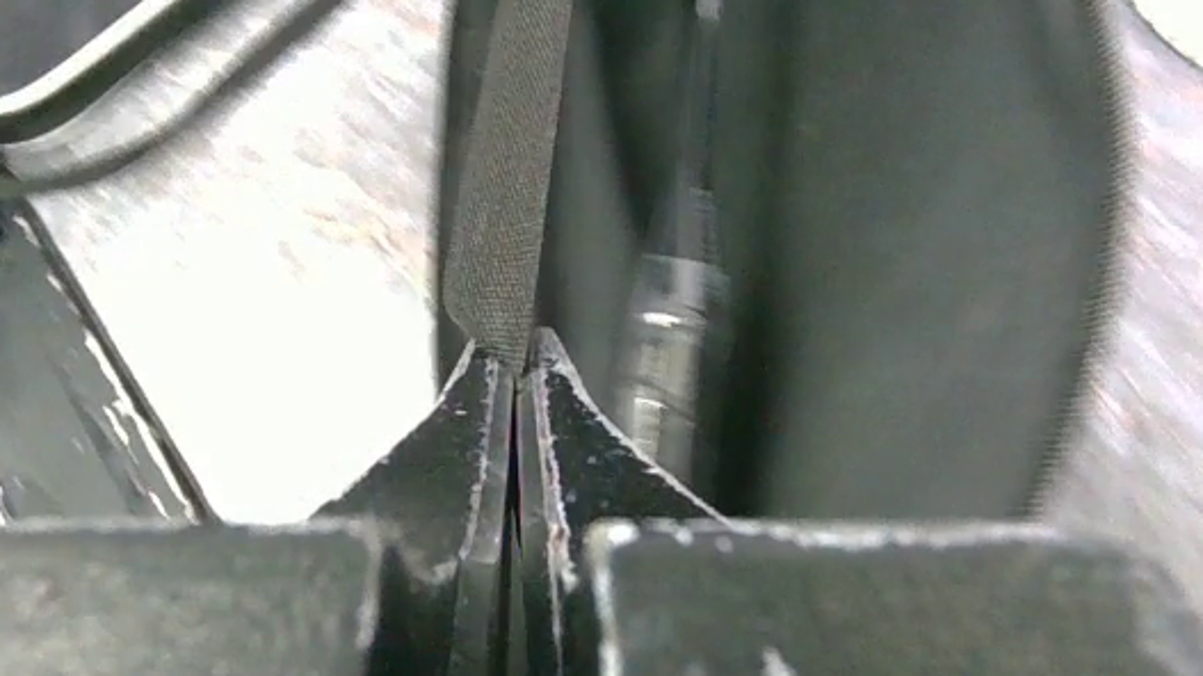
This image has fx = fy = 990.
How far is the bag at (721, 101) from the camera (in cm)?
37.4
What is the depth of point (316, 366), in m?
0.382
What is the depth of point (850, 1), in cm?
38.3
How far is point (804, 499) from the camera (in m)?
0.325
